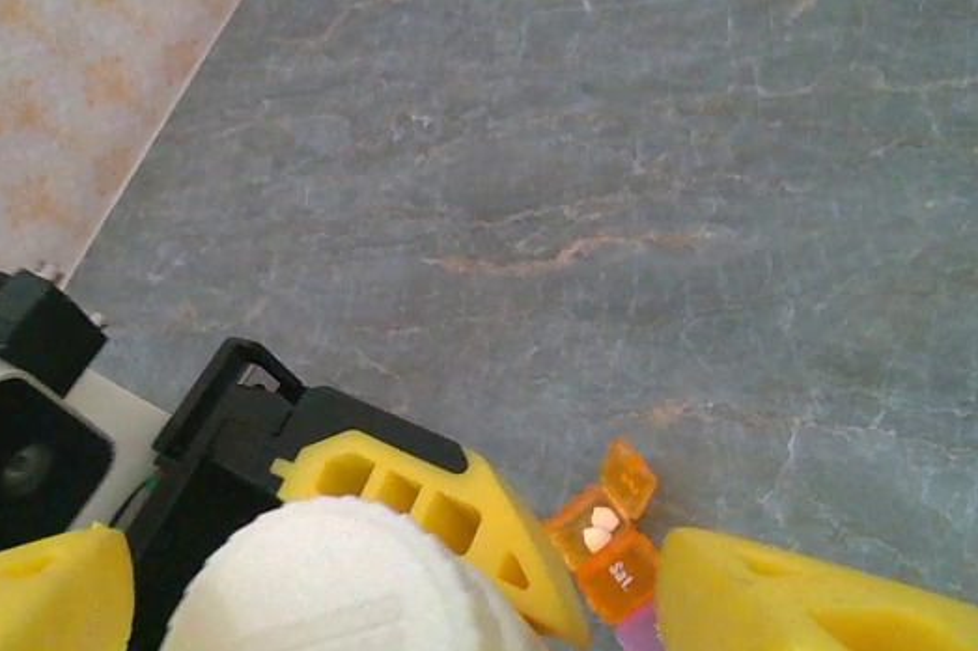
Suppose a caption reads 'the white cap at pixel (320, 640) appears on the right side of the orange at pixel (618, 566)'. Is the caption correct?
Options: no | yes
no
If I tell a helper to swap the white cap at pixel (320, 640) with the orange at pixel (618, 566), in which direction would they carry the orange at pixel (618, 566) across the image, left or right?
Options: left | right
left
Would `dist(the orange at pixel (618, 566)) > dist(the white cap at pixel (320, 640))` evaluate to true, with dist measured from the camera?
Options: no | yes
yes
Is `depth(the orange at pixel (618, 566)) - depth(the white cap at pixel (320, 640))` positive or negative?
Options: negative | positive
positive
